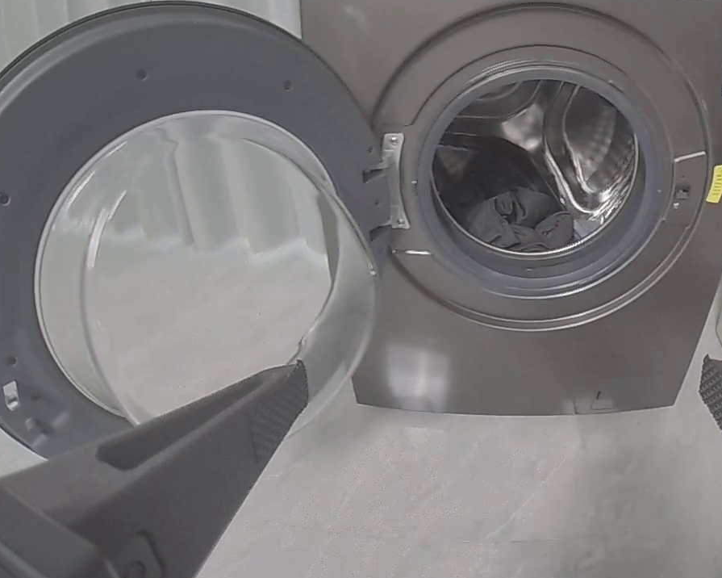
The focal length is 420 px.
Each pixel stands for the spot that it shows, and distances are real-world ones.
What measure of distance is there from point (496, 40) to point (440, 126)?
122 millimetres

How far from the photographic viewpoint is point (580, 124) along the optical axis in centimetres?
65.4

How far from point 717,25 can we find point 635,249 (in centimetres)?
31.5

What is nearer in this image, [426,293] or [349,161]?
[349,161]

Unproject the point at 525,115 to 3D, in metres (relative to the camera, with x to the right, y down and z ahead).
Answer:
(0.292, -0.309, 0.678)

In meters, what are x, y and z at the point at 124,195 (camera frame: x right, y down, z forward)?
(-0.182, -0.059, 0.312)

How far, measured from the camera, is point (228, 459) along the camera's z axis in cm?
9.0

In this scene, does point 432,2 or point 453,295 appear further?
point 453,295

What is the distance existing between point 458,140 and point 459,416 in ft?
1.705

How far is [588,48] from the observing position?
36.3cm

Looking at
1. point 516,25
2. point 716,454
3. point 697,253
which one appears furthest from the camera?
point 716,454

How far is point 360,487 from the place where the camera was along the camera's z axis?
2.344ft

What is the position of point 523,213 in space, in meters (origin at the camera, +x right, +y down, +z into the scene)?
(0.294, -0.132, 0.730)

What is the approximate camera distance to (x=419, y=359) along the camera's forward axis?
0.706 meters

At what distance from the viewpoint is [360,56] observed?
0.442 metres

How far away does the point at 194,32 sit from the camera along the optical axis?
28.8 centimetres

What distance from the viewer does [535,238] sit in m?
0.662

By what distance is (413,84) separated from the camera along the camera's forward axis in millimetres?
452

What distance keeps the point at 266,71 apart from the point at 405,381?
556 mm

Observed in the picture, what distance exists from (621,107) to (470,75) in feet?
0.613

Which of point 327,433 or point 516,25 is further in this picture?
point 327,433

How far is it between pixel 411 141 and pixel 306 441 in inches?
22.46

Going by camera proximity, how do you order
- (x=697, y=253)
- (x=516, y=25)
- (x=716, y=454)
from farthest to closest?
(x=716, y=454) > (x=697, y=253) > (x=516, y=25)
